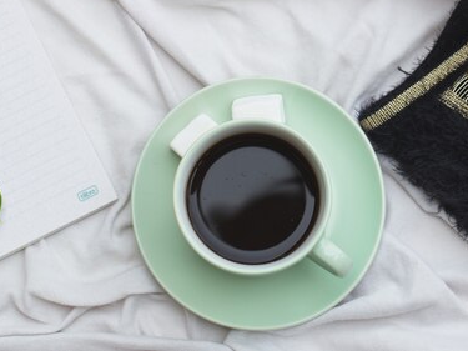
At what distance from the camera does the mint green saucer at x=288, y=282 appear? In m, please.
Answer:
Approx. 0.699 metres.
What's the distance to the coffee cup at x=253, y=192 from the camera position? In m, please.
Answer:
Approx. 0.689 metres.
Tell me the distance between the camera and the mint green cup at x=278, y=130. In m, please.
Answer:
Approx. 0.666 metres.
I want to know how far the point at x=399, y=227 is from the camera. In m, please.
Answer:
Approx. 0.730 metres.
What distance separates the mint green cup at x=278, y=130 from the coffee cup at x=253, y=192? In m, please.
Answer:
Approx. 0.046 metres.
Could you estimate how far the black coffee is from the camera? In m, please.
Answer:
Approx. 0.689 metres.
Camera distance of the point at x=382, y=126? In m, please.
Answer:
Approx. 0.725 metres.
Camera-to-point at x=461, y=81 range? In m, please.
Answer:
Approx. 0.728 metres.
